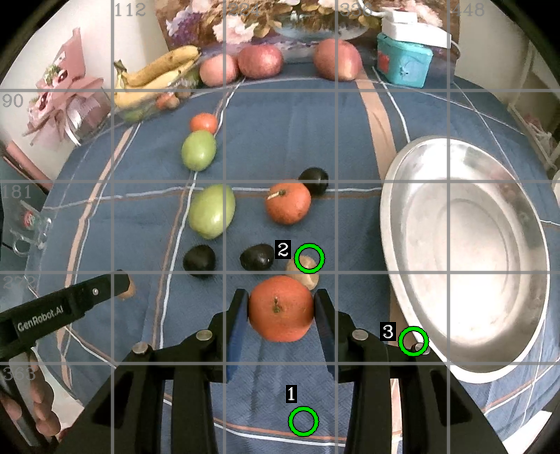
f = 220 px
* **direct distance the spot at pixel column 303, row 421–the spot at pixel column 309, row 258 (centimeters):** 13.0
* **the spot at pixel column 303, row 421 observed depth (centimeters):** 12.1
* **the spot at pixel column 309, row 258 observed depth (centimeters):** 15.4
